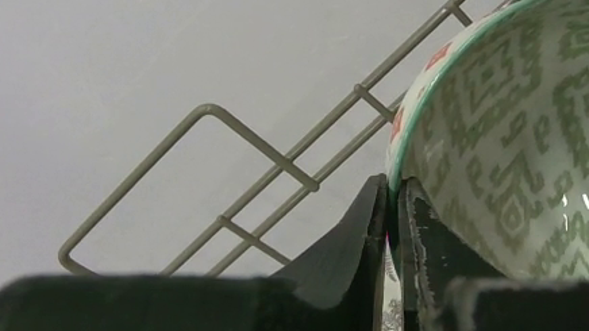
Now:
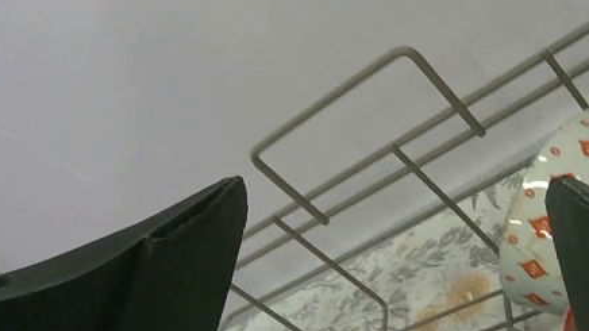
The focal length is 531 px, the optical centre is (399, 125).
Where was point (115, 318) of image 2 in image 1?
on the gripper
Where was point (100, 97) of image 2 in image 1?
out of view
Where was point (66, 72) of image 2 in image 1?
out of view
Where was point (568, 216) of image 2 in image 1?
on the gripper
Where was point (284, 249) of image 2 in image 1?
out of view
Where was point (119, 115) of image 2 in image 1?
out of view
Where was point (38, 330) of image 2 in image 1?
on the gripper
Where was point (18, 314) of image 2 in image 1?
on the gripper
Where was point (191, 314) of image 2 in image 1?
on the gripper
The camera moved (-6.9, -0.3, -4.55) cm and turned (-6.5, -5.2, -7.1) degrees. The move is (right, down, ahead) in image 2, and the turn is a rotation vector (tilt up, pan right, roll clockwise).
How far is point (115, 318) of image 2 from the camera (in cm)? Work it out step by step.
In image 1: it moves with the camera, so can't triangulate
Depth by eye ≈ 8.2 cm
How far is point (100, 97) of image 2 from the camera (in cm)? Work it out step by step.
In image 1: out of view, so can't triangulate
Depth by eye ≈ 48.8 cm
